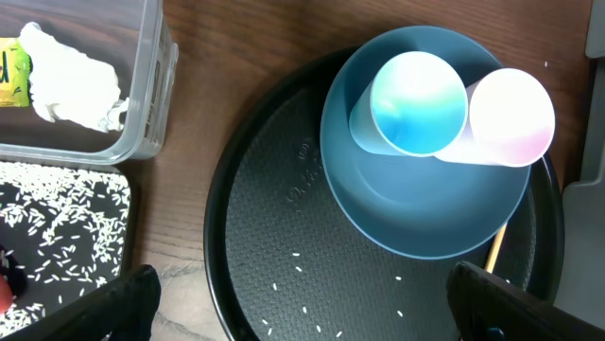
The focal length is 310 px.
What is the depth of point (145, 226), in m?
0.266
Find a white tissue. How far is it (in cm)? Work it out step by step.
Location: (74, 90)
Edges: (48, 120), (85, 55)
Size in the image = √((85 - 48)² + (120 - 55)²) = 75 px
Physical size ≈ 5.9 cm
Depth = focal length · physical size / size in the image = 310 · 5.9 / 75 = 24.4 cm
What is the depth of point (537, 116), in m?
0.239
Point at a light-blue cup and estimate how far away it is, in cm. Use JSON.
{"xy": [410, 109], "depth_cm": 26.5}
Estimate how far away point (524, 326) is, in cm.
6.5
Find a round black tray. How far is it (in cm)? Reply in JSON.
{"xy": [276, 218], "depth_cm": 28.3}
